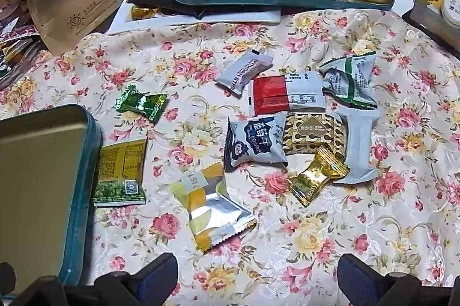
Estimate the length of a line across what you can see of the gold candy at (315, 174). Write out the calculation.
True size ≈ 5.5 cm
Edges: (292, 193), (339, 155)
Size in pixels = √((339 − 292)² + (193 − 155)²) = 60 px
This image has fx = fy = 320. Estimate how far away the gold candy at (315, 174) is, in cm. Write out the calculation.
Depth = focal length × true size ÷ size in pixels = 320 × 5.5 ÷ 60 = 29.3 cm
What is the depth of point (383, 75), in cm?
33.6
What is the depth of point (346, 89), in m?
0.315
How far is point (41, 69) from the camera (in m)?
0.335
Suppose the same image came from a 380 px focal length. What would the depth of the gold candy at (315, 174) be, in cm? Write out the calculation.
Depth = focal length × true size ÷ size in pixels = 380 × 5.5 ÷ 60 = 34.8 cm
